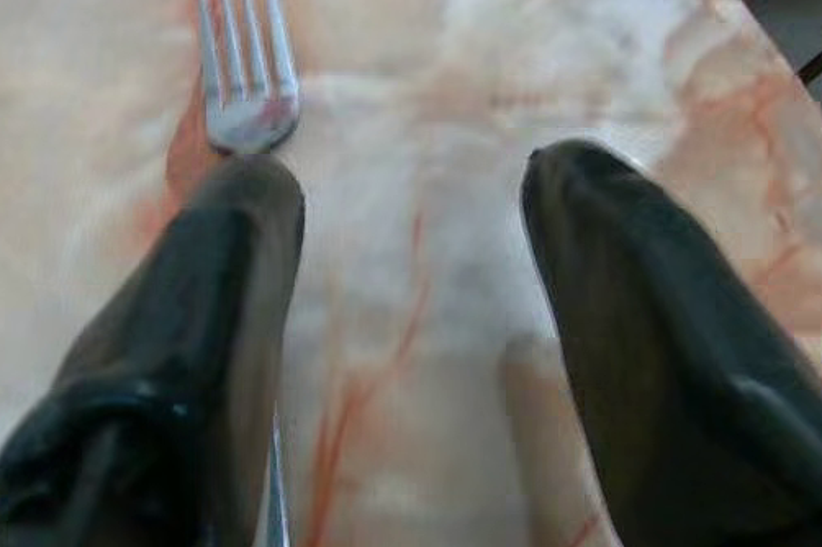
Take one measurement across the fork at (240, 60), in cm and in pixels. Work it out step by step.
Actual size ≈ 2.6 cm
Edges: (200, 64), (293, 57)
Size in the image = √((293 − 200)² + (64 − 57)²) = 93 px
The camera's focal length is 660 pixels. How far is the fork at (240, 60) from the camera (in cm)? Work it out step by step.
Depth = focal length × actual size ÷ size in the image = 660 × 2.6 ÷ 93 = 18.5 cm
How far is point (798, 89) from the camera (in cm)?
16.0
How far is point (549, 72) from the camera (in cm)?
17.3
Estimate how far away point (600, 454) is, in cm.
8.7
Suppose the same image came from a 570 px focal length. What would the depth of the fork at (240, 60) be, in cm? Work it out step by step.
Depth = focal length × actual size ÷ size in the image = 570 × 2.6 ÷ 93 = 15.9 cm
